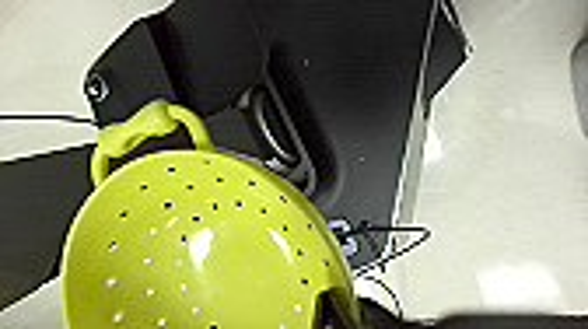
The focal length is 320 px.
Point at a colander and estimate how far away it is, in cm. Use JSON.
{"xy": [204, 250], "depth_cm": 16.4}
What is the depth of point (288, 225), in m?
0.155
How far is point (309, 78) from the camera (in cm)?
43.7
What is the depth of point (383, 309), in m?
0.113
